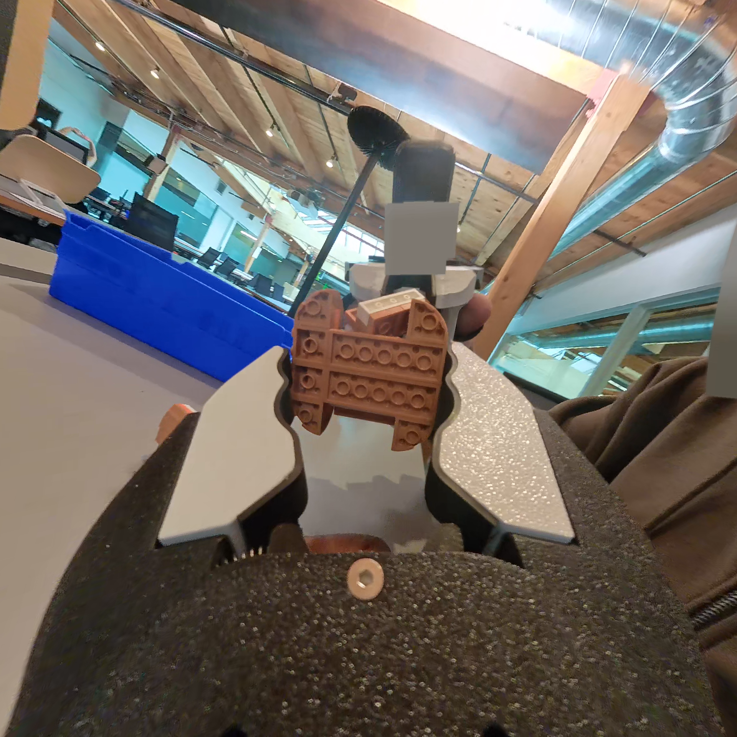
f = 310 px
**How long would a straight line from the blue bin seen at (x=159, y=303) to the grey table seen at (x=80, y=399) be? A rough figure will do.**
roughly 18 centimeters

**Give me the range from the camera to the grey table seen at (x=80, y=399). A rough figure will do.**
roughly 23 centimeters

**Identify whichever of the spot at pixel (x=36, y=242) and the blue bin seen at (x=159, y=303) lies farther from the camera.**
the spot at pixel (x=36, y=242)

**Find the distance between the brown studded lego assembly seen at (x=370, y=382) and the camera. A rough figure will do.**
roughly 13 centimeters

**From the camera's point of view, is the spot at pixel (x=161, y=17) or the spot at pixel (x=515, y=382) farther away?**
the spot at pixel (x=161, y=17)

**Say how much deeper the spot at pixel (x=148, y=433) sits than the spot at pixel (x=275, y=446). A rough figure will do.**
roughly 16 centimeters

